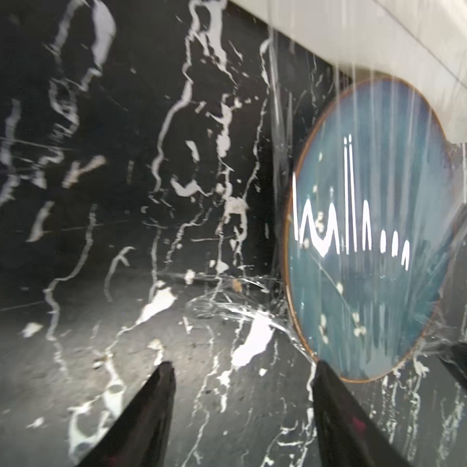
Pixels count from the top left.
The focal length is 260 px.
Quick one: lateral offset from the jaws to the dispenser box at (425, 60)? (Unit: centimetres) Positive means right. 11.8
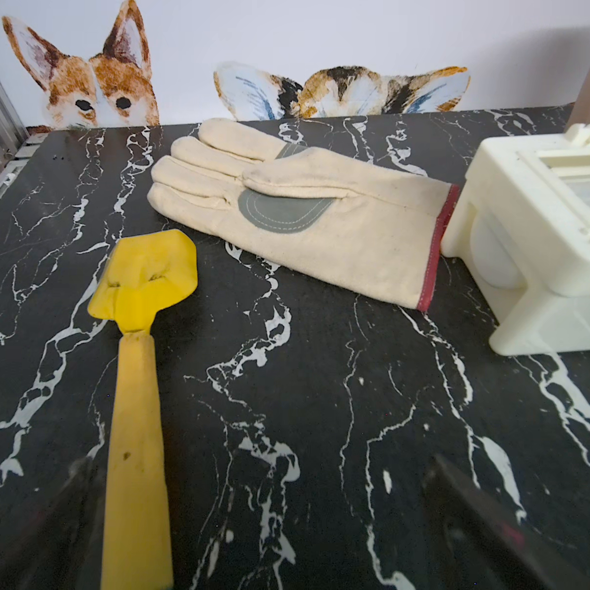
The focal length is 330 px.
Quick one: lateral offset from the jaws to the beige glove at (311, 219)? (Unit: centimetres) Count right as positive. 3.7
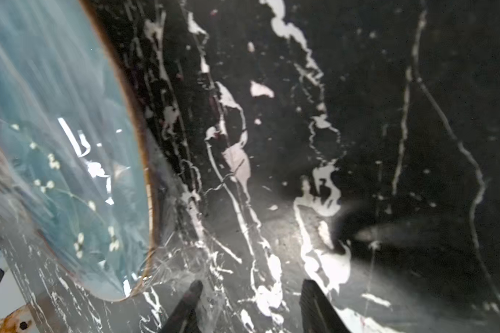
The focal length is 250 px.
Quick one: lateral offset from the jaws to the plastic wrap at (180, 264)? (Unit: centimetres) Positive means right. -5.2
